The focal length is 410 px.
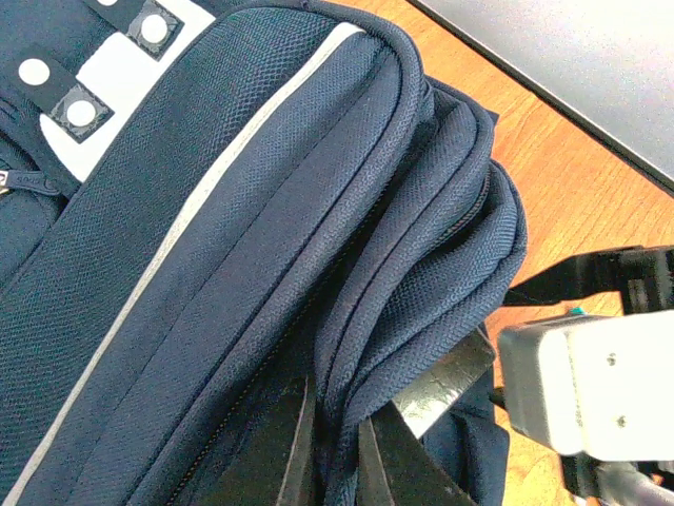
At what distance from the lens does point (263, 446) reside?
62 millimetres

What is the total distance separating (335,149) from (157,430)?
8.2 cm

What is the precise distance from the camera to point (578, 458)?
0.13m

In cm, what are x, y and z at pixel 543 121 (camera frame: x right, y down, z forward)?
(21.1, -13.4, 40.9)

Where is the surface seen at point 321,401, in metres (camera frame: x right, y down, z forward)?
(-0.002, 0.029, 0.081)

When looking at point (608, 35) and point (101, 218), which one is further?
point (608, 35)

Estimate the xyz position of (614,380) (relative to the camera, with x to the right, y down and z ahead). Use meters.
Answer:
(0.088, 0.039, 0.127)

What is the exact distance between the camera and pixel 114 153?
16.2 cm

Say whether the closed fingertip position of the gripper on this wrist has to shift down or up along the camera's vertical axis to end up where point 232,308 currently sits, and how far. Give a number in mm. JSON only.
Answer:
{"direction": "up", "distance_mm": 21}

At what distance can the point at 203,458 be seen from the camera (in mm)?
101

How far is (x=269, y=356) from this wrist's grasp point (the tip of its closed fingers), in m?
0.02

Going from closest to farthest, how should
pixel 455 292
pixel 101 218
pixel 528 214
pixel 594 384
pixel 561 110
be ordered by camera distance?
pixel 455 292, pixel 594 384, pixel 101 218, pixel 528 214, pixel 561 110

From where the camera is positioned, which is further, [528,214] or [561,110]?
[561,110]

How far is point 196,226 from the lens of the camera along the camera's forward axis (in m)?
0.12

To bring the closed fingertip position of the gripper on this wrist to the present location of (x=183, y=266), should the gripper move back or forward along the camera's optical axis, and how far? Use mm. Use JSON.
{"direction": "forward", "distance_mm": 23}

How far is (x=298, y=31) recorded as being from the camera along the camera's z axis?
0.12 m

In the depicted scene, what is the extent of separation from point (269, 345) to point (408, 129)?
0.06m

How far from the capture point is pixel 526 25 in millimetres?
451

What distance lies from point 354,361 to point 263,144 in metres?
0.06

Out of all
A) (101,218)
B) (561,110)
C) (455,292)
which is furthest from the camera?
(561,110)

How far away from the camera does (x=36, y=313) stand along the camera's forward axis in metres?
0.16

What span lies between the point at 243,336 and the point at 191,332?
1.9 centimetres

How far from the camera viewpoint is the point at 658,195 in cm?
39.3

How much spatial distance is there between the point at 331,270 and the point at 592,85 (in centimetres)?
48.6

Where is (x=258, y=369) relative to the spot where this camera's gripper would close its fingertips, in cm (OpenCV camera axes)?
(-1.8, -0.7, 0.3)

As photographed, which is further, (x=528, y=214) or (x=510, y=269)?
(x=528, y=214)

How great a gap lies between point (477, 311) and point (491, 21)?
1.652ft
